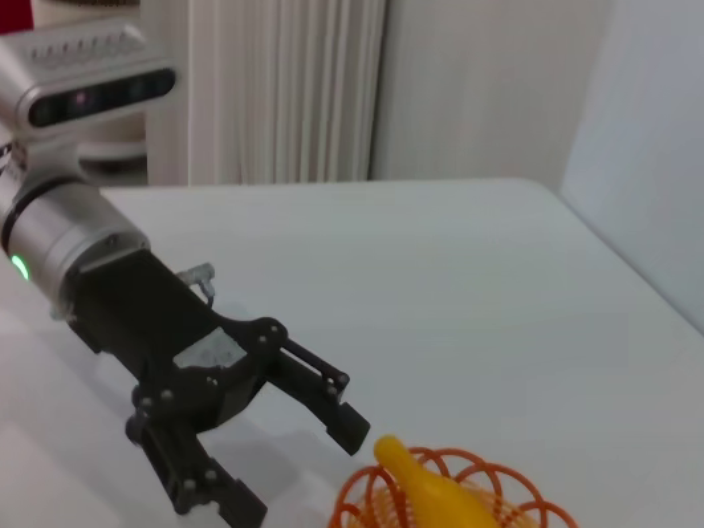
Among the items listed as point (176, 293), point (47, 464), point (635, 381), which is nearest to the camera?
point (176, 293)

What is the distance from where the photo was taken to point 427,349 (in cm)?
57.1

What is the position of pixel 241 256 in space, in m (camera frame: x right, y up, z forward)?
(-0.091, 0.006, 0.664)

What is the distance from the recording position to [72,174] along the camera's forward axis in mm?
408

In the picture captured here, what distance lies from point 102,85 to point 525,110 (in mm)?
666

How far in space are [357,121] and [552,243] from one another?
2.781 feet

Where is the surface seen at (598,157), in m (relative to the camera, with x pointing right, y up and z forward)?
(0.228, 0.099, 0.750)

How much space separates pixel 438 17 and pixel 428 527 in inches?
38.20

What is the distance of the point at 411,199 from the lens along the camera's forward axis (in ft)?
2.573

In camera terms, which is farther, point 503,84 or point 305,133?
point 305,133

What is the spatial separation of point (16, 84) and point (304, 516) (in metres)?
0.258

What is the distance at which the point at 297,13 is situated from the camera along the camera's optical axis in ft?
4.487

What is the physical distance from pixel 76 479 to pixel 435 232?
39.5 centimetres

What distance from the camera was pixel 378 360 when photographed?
55.6 cm

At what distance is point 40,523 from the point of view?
0.414 metres

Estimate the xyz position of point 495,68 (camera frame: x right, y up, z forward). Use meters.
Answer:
(0.180, 0.247, 1.022)

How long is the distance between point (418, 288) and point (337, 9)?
875 millimetres

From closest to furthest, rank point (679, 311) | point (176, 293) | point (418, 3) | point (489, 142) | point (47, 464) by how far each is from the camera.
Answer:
point (176, 293)
point (47, 464)
point (679, 311)
point (489, 142)
point (418, 3)

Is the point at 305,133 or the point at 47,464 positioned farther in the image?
the point at 305,133

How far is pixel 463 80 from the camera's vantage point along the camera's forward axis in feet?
3.697

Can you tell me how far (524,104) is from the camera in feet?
3.098

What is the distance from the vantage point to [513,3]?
958 millimetres

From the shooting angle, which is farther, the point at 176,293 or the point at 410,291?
the point at 410,291
